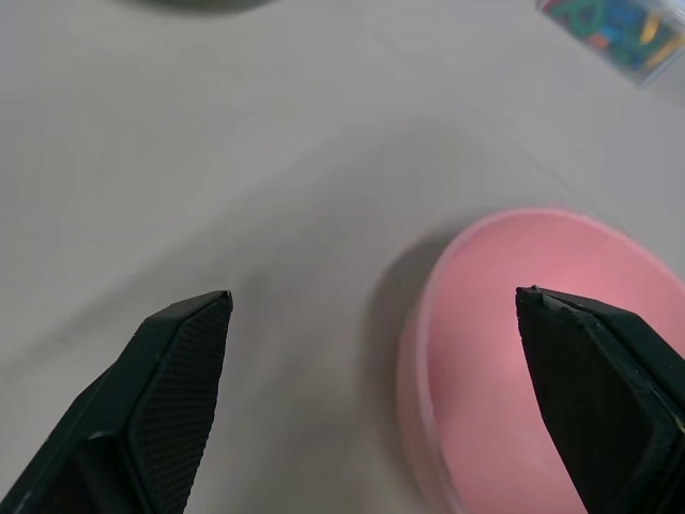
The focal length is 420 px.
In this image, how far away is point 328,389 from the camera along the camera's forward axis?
6.26 inches

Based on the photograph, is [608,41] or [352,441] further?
[608,41]

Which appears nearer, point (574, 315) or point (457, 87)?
point (574, 315)

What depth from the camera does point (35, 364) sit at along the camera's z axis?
0.135 m

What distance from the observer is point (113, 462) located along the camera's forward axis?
0.057 meters

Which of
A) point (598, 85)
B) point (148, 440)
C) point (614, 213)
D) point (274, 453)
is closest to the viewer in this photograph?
point (148, 440)

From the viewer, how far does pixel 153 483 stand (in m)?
0.062

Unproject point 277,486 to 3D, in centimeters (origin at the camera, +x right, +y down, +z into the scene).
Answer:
(-1.9, 7.3, 13.3)

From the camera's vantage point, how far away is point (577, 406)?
75mm

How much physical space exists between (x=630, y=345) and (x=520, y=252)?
4.31 inches

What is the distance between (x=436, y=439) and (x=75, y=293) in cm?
13.0

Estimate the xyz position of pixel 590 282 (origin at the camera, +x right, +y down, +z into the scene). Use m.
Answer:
(0.105, 0.011, 0.174)

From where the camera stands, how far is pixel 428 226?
21.4cm

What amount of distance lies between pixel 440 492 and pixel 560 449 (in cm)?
5.0

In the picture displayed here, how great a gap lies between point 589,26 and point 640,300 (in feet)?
0.986

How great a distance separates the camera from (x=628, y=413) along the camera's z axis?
0.062 m

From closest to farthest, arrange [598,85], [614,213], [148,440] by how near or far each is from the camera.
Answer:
1. [148,440]
2. [614,213]
3. [598,85]

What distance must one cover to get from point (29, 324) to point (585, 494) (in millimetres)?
162

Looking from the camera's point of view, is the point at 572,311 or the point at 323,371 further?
the point at 323,371

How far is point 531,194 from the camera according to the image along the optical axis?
25.3cm

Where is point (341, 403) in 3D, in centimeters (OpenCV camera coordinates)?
(0.2, 5.5, 15.8)

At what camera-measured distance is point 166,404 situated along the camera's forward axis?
6.6 cm

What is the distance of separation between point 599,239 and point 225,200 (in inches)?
6.13
